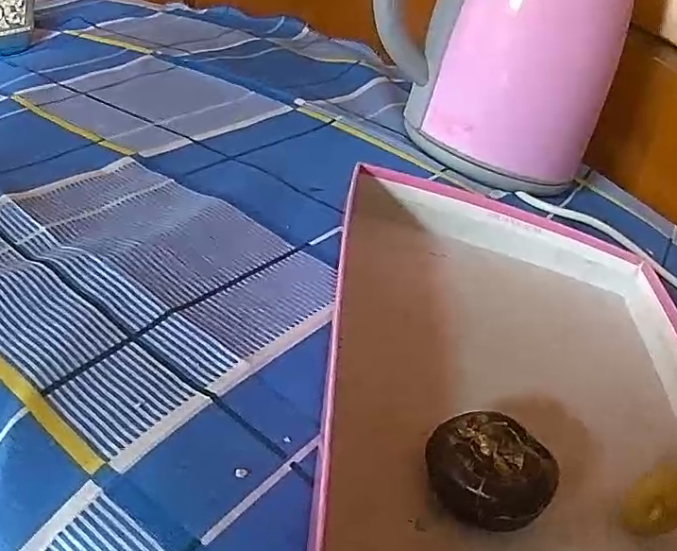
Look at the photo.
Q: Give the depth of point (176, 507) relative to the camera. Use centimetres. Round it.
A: 15 centimetres.
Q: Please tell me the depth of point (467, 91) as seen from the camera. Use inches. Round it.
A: 15 inches.
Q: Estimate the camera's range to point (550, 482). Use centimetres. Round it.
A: 17 centimetres.
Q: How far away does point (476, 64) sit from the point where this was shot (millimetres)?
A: 382 millimetres.
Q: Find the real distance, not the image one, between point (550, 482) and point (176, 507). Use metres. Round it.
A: 0.12 metres.
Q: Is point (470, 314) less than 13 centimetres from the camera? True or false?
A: False.
